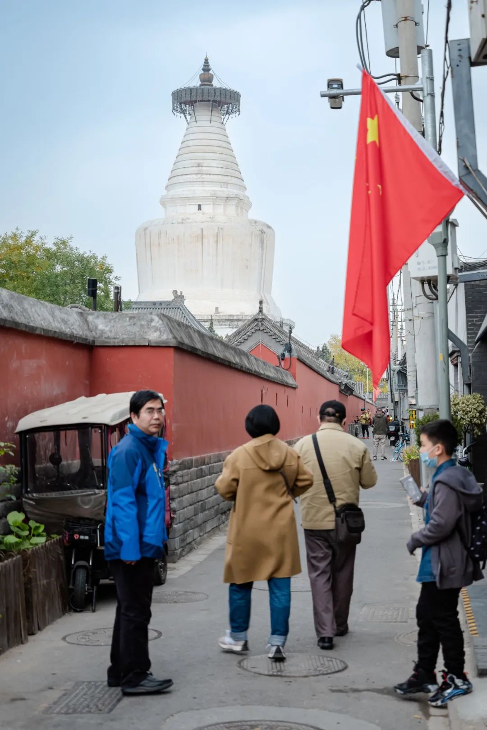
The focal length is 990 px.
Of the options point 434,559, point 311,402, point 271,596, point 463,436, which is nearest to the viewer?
point 434,559

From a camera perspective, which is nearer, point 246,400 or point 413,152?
point 413,152

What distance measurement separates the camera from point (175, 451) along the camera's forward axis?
12711mm

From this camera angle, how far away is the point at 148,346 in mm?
12453

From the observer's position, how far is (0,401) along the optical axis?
9.66m

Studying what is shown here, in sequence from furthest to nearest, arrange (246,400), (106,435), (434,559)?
(246,400), (106,435), (434,559)

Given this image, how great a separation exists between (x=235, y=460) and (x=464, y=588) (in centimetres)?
359

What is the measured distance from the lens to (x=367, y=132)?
829 centimetres

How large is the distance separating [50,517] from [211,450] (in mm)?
6439

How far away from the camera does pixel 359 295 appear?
7879mm

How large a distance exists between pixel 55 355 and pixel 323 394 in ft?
109

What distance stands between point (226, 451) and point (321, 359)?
5228 cm

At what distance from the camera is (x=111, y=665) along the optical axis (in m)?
6.52

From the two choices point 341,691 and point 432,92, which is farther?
point 432,92

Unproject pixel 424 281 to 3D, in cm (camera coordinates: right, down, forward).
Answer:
(218, -100, 1188)

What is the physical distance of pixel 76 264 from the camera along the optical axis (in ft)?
150

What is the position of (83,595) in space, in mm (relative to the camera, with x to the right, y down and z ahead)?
(-1471, 2120, 9102)

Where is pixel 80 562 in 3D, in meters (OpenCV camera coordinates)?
(-1.50, 1.81, 9.08)

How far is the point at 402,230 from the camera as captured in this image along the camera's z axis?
7.77 meters

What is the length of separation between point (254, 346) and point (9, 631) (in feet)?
116

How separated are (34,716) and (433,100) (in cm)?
821

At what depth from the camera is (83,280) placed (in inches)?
1797

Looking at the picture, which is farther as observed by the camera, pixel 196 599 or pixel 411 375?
pixel 411 375
